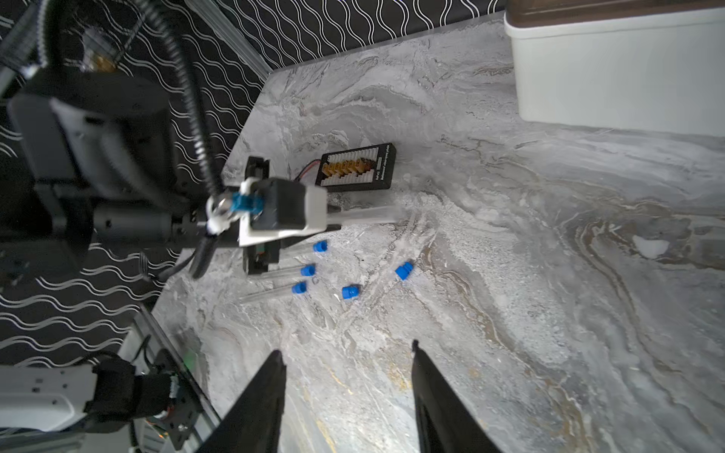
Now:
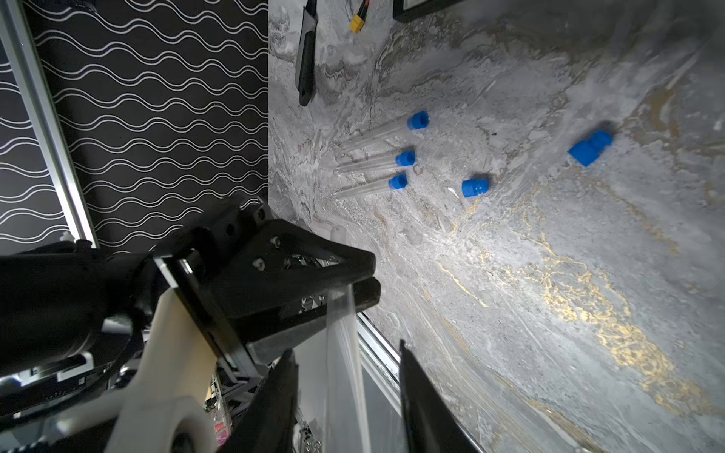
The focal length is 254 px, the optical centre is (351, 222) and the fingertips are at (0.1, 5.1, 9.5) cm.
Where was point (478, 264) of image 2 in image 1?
[349, 355]
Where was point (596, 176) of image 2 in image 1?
[408, 287]
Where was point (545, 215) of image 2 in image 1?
[387, 312]
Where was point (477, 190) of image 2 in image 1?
[351, 294]
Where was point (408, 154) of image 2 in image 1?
[309, 267]
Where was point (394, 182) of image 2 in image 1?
[296, 288]
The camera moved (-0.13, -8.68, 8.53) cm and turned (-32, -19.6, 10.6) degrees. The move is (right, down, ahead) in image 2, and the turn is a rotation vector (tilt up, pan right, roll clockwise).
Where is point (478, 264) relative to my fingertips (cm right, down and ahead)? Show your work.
In image 1: (349, 355)
Lens distortion: small, but non-square pixels can throw off triangulation
Depth by eye: about 25.8 cm
Right of the camera: about 12.9 cm
Down from the camera: about 4.0 cm
Offset = (right, down, depth) - fingertips = (12.9, 4.0, 25.8) - (0.1, 5.1, 9.5) = (12.8, -1.1, 16.3) cm
Between the fingers? no
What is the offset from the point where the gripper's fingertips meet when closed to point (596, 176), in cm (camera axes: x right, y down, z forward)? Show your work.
In image 1: (408, 287)
Lens distortion: small
With the camera's turn undone = (408, 287) rotated by (32, 19.6, -10.6) degrees = (516, 115)
Shift in x = 516 - 596 = -80 px
Pixels from centre = 516 - 351 = 165 px
Depth = (focal length * move right - pixels from centre * move ahead) / shift = (254 * (-0.13) - 165 * 8.53) / (-80) = (-33.02 - 1407.45) / (-80) = -1440.47 / (-80) = 18.0 cm
Right of the camera: about 17.4 cm
Down from the camera: about -3.0 cm
Offset = (right, down, depth) - fingertips = (17.4, -3.0, 18.0) - (0.1, 5.1, 9.5) = (17.3, -8.1, 8.5) cm
Between the fingers? no
